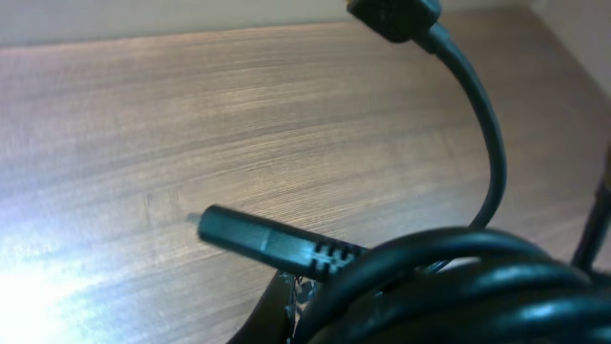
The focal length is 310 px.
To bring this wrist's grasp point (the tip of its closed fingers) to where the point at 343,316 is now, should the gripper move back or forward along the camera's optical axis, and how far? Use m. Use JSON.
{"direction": "back", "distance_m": 0.031}

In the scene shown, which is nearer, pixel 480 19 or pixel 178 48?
pixel 178 48

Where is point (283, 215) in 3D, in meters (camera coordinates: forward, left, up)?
(0.426, 0.031, -0.059)

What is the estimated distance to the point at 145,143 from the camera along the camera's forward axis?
433mm

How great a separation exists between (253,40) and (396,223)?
1.312ft

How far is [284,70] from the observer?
541 millimetres

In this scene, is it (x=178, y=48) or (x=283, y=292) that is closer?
(x=283, y=292)

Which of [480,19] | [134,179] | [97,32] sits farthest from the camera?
[480,19]

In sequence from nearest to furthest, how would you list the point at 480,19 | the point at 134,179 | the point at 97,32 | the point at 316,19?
the point at 134,179 → the point at 97,32 → the point at 316,19 → the point at 480,19

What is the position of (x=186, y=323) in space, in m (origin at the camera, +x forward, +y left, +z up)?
(0.349, 0.135, -0.171)

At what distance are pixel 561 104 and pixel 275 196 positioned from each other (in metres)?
0.648

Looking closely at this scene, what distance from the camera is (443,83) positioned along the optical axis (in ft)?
1.988

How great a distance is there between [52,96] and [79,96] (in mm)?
35

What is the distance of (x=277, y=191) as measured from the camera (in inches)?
17.33

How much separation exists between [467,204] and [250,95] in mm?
391

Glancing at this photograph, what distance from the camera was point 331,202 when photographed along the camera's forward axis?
449mm

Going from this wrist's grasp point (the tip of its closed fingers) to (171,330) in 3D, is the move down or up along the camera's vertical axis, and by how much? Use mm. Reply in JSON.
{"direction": "down", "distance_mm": 142}

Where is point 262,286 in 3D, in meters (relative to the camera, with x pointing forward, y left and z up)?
(0.381, 0.054, -0.140)

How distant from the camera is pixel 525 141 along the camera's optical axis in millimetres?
579

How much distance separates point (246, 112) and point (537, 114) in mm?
579

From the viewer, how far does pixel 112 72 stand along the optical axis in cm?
47.3

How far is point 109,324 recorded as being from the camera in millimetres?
334

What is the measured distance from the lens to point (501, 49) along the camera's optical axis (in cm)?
69.4

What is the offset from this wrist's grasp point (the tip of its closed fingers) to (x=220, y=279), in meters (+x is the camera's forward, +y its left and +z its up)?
(0.280, 0.104, -0.096)

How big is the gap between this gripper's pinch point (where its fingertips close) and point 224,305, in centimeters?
31.1

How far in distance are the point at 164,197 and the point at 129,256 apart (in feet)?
0.269

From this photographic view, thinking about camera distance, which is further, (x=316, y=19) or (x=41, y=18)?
(x=316, y=19)
